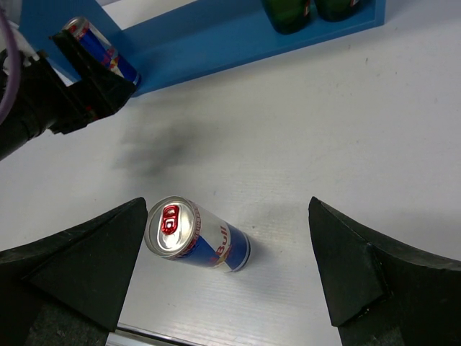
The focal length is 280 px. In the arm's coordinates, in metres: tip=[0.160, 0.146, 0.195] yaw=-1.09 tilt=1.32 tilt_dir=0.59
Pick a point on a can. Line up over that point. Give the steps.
Can: at (183, 233)
Going straight down, the gripper lands at: (299, 255)
Gap right in the image ~ -0.065 m
Gap up in the image ~ 0.002 m
Image right, in the arm's axes = (cos(yaw), sin(yaw)) = (cos(-1.09), sin(-1.09)) = (0.462, -0.887)
Image up, in the arm's axes = (-sin(yaw), cos(yaw)) = (0.887, 0.462)
Move = gap right * image right + gap up * image up = -0.065 * (0.462, -0.887) + 0.002 * (0.887, 0.462) = (-0.028, 0.059) m
Target = tip + move = (0.160, 0.146) + (-0.028, 0.059) = (0.132, 0.205) m
Length of the move = sqrt((-0.028)**2 + 0.059**2) = 0.065 m
Lined up before moving (within 0.02 m)? 0.065 >= 0.02, so no
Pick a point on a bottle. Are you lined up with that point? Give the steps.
Bottle: at (289, 14)
Going straight down, the gripper lands at: (299, 255)
Gap right in the image ~ 0.021 m (measured in the arm's xy plane; from this camera angle, the point appears left of the landing spot)
Gap up in the image ~ 0.328 m
Image right, in the arm's axes = (cos(yaw), sin(yaw)) = (cos(-1.09), sin(-1.09)) = (0.462, -0.887)
Image up, in the arm's axes = (-sin(yaw), cos(yaw)) = (0.887, 0.462)
Move = gap right * image right + gap up * image up = 0.021 * (0.462, -0.887) + 0.328 * (0.887, 0.462) = (0.301, 0.133) m
Target = tip + move = (0.160, 0.146) + (0.301, 0.133) = (0.461, 0.279) m
Length of the move = sqrt(0.301**2 + 0.133**2) = 0.329 m
Lined up (within 0.02 m)? 0.329 >= 0.02, so no
